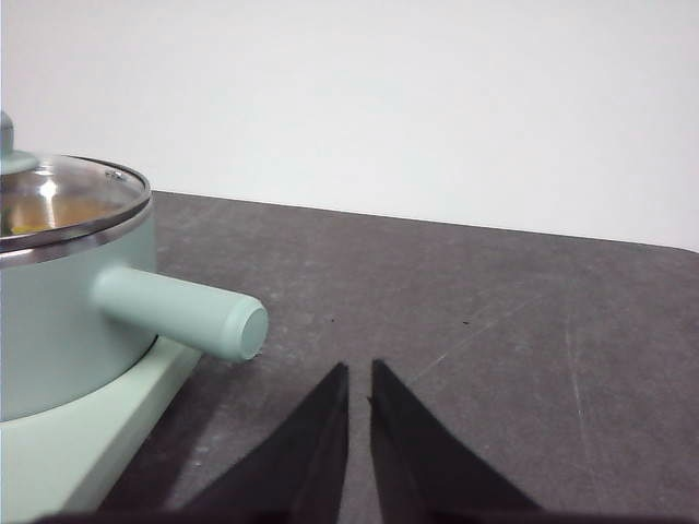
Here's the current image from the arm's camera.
[request] Let's figure out how wide the pot handle at [222, 322] is. Answer in a sentence.
[reply] In reality, the pot handle at [222, 322] is 2.7 centimetres wide.
